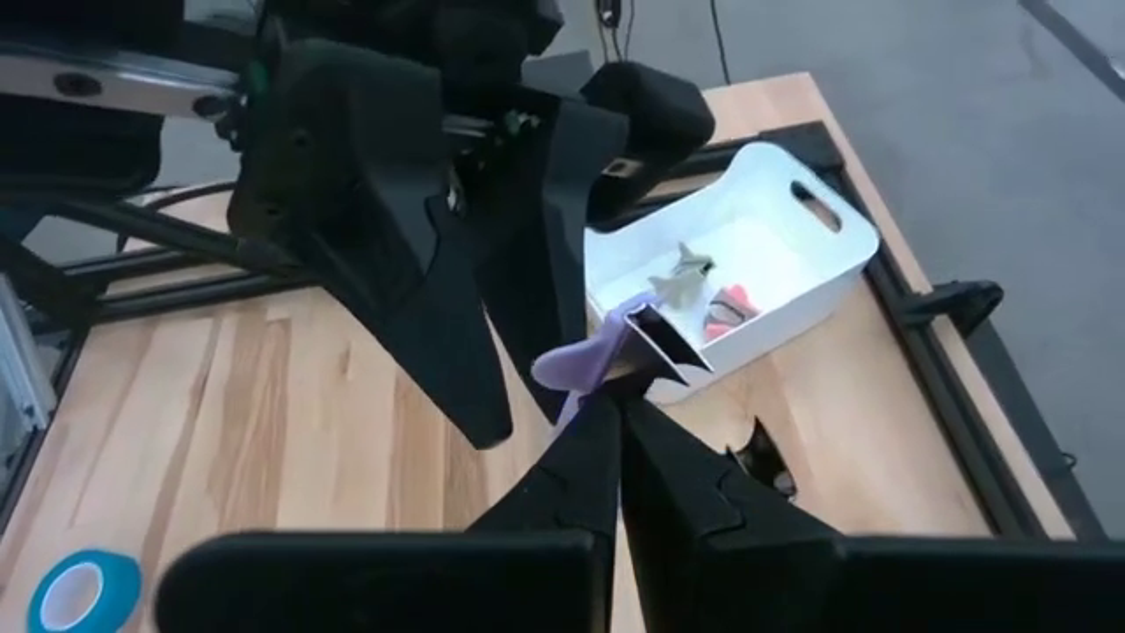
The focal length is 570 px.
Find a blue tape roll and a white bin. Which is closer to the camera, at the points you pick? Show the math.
Blue tape roll: at (88, 591), depth ~ 39.8 cm
White bin: at (744, 222), depth ~ 49.7 cm
Compare the depths: 39.8 < 49.7
Closer: blue tape roll
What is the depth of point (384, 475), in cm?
43.7
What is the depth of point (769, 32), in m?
2.080
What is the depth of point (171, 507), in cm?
44.9
